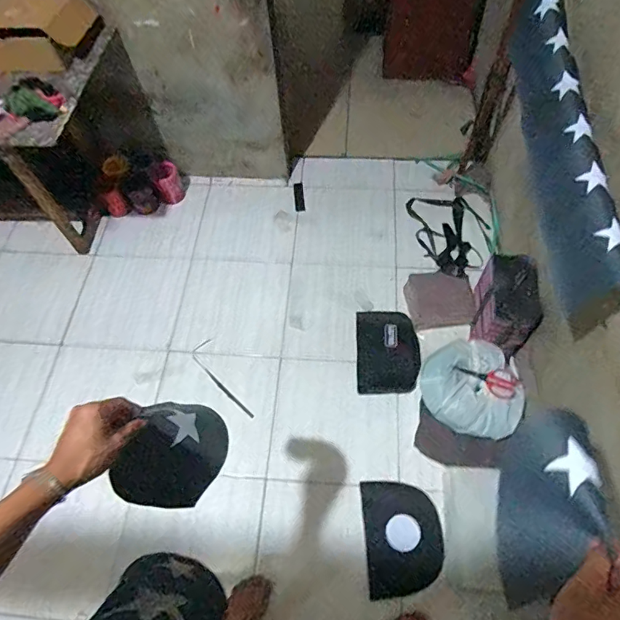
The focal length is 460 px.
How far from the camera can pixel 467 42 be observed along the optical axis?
2.202 m

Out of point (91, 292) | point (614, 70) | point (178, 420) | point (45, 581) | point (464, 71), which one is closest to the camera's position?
point (178, 420)

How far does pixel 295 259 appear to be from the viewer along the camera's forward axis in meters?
1.905

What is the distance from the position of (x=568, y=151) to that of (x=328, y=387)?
1011mm

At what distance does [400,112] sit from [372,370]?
1391 mm

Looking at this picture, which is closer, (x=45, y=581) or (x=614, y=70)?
(x=614, y=70)

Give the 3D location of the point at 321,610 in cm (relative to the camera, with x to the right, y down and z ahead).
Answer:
(3.2, 83.9, 127.9)

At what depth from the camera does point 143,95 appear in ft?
6.007

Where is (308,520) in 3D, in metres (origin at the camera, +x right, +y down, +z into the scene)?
(-0.005, 0.642, 1.396)

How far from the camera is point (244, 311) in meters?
1.779

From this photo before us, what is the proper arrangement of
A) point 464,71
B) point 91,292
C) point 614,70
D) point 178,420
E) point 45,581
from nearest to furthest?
point 178,420, point 614,70, point 45,581, point 91,292, point 464,71

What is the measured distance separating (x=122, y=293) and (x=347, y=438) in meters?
1.085

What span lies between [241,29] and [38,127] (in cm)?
74.2

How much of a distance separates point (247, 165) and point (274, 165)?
0.389 ft

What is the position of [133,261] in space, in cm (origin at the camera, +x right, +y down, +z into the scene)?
(-75.2, -20.9, 195.3)

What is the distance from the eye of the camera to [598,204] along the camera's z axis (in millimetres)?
948

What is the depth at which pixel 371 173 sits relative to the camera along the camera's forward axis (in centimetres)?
210.9

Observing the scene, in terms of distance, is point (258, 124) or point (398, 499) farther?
point (258, 124)

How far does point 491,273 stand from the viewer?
151.0cm

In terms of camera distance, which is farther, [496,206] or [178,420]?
[496,206]

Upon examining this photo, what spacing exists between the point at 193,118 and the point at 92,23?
1.660ft

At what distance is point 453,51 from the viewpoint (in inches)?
88.77

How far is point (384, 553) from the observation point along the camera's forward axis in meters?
1.336
